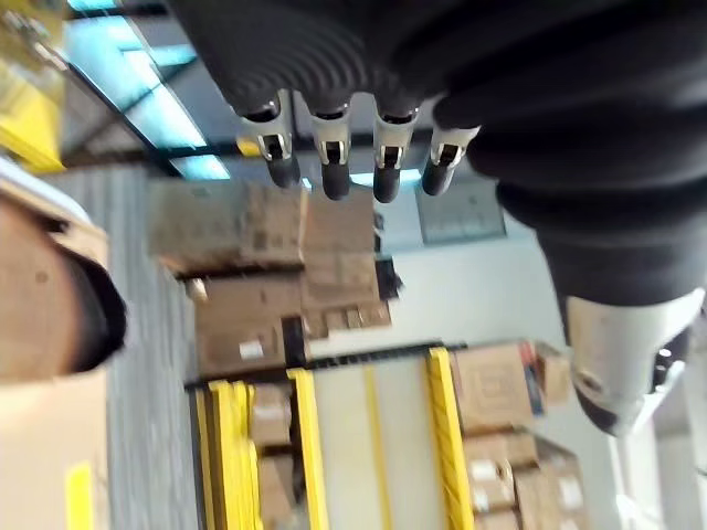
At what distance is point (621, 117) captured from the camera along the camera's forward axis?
81 millimetres

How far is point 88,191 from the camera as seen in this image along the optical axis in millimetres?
1054

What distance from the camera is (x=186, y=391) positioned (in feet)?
5.102

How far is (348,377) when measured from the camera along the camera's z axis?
197.6cm

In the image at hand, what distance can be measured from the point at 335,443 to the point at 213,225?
1.347m

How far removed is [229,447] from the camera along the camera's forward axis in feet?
4.912

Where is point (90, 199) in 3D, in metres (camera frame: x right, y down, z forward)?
(-0.835, -0.265, 1.057)

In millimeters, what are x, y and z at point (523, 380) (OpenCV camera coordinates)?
(827, 488, 1760)

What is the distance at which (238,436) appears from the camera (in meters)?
1.542

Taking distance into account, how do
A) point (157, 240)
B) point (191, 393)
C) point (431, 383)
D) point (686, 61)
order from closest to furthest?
point (686, 61) < point (157, 240) < point (191, 393) < point (431, 383)

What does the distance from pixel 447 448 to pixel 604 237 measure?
188.6 cm

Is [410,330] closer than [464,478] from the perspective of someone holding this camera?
No

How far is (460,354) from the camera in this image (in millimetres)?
1738

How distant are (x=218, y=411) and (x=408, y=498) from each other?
1.211 meters

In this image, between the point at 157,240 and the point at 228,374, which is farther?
the point at 228,374

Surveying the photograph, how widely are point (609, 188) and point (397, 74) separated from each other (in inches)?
2.60

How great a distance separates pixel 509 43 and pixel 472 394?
1.843 metres

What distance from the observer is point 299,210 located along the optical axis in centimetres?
138.4

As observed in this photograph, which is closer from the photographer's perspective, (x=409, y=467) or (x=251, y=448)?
(x=251, y=448)

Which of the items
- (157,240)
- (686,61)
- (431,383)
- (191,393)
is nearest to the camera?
(686,61)

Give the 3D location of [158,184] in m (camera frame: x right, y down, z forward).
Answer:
(-0.790, -0.391, 1.339)

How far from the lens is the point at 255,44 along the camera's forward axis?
0.071 meters

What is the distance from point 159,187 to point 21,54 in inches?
29.39
